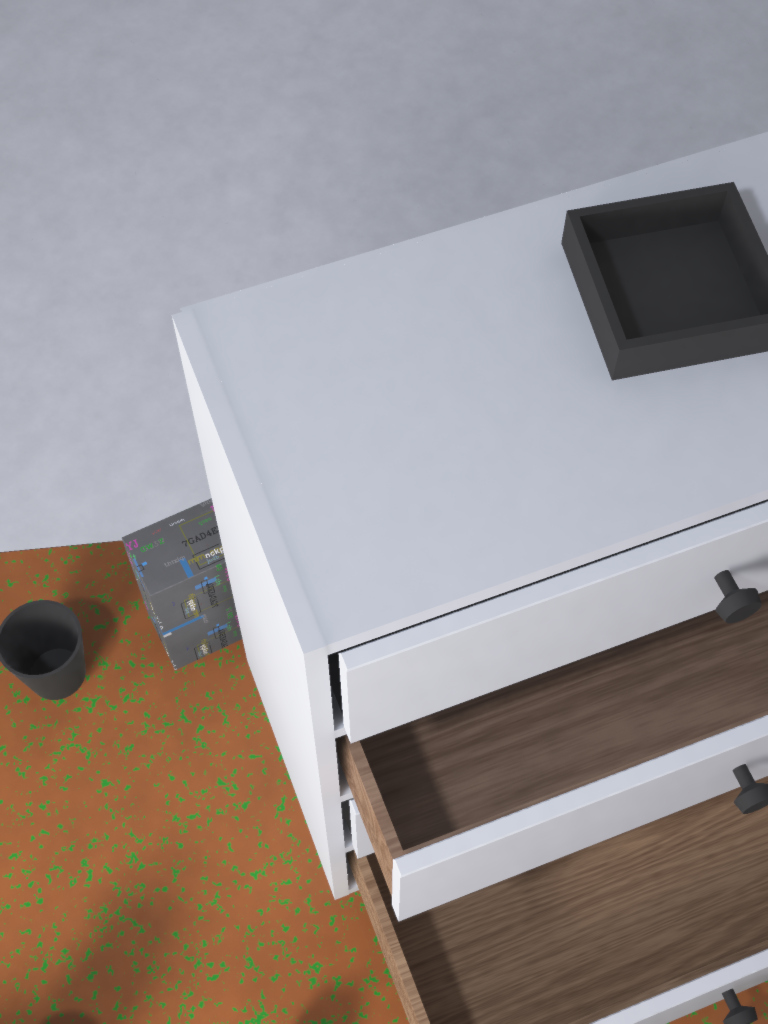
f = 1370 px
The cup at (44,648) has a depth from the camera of 1310 mm.
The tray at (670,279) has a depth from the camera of 858 mm.
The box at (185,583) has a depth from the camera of 1181 mm.
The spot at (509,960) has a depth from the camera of 1162 mm.
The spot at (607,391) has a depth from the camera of 820 mm.
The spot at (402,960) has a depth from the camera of 1074 mm.
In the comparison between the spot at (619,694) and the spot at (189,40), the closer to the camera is the spot at (619,694).
